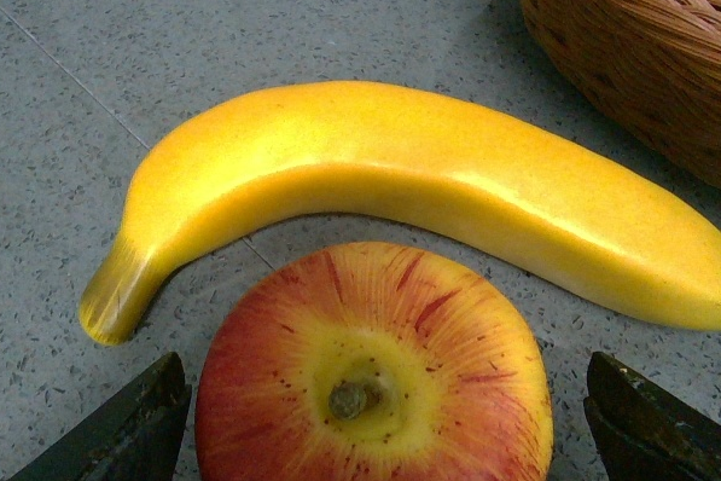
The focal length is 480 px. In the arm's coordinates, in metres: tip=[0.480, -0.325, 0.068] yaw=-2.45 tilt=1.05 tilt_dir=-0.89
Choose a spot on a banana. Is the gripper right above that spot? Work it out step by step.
Banana: pixel (451, 167)
Going straight down, the gripper lands at: (376, 360)
Error right in the picture ≈ 0.024 m
Error up in the picture ≈ 0.059 m
Picture right, in the arm's axes = (cos(yaw), sin(yaw)) = (cos(-2.45), sin(-2.45)) = (-0.770, -0.638)
Picture up, in the arm's axes = (-sin(yaw), cos(yaw)) = (0.638, -0.770)
Move = error right × picture right + error up × picture up = 0.024 × (-0.770, -0.638) + 0.059 × (0.638, -0.770) = (0.019, -0.061) m
New position = tip + move = (0.480, -0.325) + (0.019, -0.061) = (0.499, -0.386) m
Length of the move = √(0.019² + (-0.061)²) = 0.064 m
Lined up (within 0.02 m)? 0.064 ≥ 0.02, so no
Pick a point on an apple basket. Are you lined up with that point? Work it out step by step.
Apple basket: pixel (628, 28)
Going straight down, the gripper lands at: (376, 360)
Error right in the picture ≈ 0.075 m
Error up in the picture ≈ 0.096 m
Picture right, in the arm's axes = (cos(yaw), sin(yaw)) = (cos(-2.45), sin(-2.45)) = (-0.770, -0.638)
Picture up, in the arm's axes = (-sin(yaw), cos(yaw)) = (0.638, -0.770)
Move = error right × picture right + error up × picture up = 0.075 × (-0.770, -0.638) + 0.096 × (0.638, -0.770) = (0.003, -0.122) m
New position = tip + move = (0.480, -0.325) + (0.003, -0.122) = (0.483, -0.447) m
Length of the move = √(0.003² + (-0.122)²) = 0.122 m
Lined up (within 0.02 m)? 0.122 ≥ 0.02, so no
